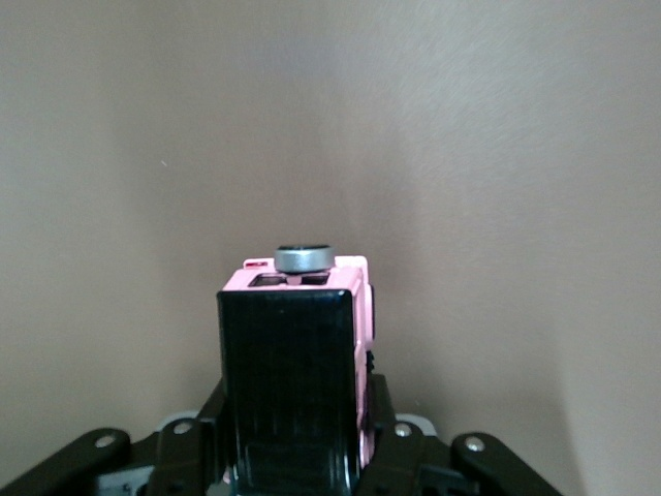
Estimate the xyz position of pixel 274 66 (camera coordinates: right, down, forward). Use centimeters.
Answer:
(-2.7, -8.3, 18.1)

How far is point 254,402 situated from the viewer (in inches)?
4.87

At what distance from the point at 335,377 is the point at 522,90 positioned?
0.464ft

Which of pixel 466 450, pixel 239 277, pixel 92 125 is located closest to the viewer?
pixel 466 450

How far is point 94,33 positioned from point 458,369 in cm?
23.5

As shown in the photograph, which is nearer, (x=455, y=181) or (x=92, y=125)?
(x=455, y=181)

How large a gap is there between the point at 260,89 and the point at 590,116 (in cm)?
14.3

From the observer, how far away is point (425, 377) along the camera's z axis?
0.184 m

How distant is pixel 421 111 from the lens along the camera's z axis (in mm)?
175

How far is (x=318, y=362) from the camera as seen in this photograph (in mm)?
121

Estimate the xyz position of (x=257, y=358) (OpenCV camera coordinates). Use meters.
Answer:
(-0.023, 0.033, 0.123)

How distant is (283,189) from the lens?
186 mm

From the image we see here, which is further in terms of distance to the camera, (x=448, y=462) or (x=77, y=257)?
(x=77, y=257)

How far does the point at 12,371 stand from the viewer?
0.701 ft

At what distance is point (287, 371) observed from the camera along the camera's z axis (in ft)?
0.401

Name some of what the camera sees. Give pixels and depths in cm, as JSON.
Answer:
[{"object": "round grey spare wheel", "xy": [304, 258], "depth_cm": 13.4}]

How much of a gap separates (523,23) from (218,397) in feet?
0.624

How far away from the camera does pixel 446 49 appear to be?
0.171 meters
